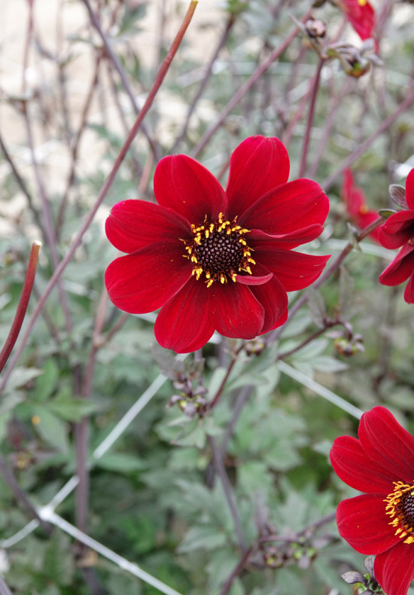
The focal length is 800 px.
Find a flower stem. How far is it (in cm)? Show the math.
Pixel: (310, 118)
Endpoints: (299, 177), (321, 58)
Size in the image = √((321 − 299)² + (177 − 58)²) = 121 px
Physical size ≈ 6.1 cm
Depth = focal length × physical size ÷ size in the image = 800 × 6.1 ÷ 121 = 40.3 cm
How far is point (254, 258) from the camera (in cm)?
32.8
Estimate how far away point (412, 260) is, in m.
0.306
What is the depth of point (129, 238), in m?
0.307
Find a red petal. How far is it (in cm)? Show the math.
Pixel: (288, 208)
Endpoints: (239, 223), (327, 196)
Size in the image = √((327 − 239)² + (223 − 196)²) = 92 px
Physical size ≈ 3.5 cm
Depth = focal length × physical size ÷ size in the image = 800 × 3.5 ÷ 92 = 30.4 cm
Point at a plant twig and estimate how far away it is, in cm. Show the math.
Pixel: (247, 87)
Endpoints: (191, 154), (310, 10)
Size in the image = √((310 − 191)² + (154 − 10)²) = 187 px
Physical size ≈ 10.5 cm
Depth = focal length × physical size ÷ size in the image = 800 × 10.5 ÷ 187 = 44.9 cm
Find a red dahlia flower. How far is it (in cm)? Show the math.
Pixel: (216, 246)
Endpoints: (115, 305), (318, 186)
Size in the image = √((318 − 115)² + (305 − 186)²) = 235 px
Physical size ≈ 9.2 cm
Depth = focal length × physical size ÷ size in the image = 800 × 9.2 ÷ 235 = 31.3 cm
